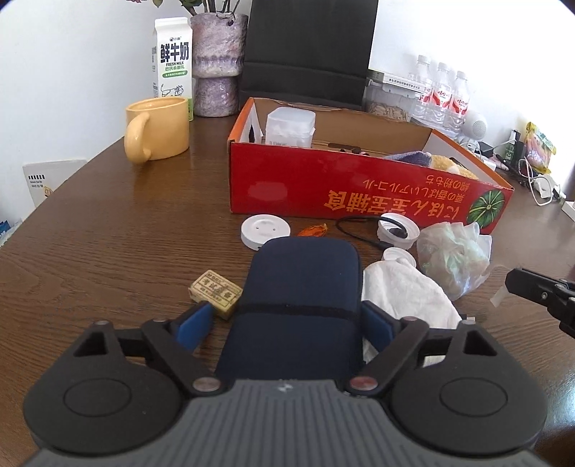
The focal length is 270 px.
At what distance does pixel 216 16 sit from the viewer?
0.372 metres

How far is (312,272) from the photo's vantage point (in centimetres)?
15.2

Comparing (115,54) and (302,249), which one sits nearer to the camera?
(302,249)

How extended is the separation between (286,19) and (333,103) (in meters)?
0.209

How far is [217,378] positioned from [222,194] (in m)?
0.235

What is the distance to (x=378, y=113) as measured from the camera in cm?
50.6

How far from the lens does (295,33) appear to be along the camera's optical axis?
1.368 ft

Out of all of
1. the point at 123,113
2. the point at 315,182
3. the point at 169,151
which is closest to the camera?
the point at 315,182

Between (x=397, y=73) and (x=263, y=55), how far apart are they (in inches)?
13.37

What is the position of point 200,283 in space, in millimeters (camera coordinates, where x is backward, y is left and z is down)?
(-165, 55, 28)

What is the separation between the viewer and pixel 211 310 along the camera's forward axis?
0.440 feet

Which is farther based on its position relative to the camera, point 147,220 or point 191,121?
point 191,121

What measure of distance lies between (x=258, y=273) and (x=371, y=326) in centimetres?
7.0

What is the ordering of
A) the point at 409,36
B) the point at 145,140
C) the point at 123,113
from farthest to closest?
the point at 123,113, the point at 409,36, the point at 145,140

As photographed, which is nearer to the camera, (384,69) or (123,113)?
(384,69)

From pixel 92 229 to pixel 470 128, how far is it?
0.817m

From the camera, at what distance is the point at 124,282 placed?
0.171 metres

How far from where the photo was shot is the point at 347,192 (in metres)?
0.234

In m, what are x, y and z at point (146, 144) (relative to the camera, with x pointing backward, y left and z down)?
(-0.312, 0.188, -0.129)

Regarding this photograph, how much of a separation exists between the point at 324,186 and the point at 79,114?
846 mm

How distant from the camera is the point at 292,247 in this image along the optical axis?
0.170 m

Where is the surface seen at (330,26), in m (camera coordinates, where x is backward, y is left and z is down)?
(-0.402, -0.088, -0.425)

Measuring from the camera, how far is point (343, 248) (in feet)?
0.548
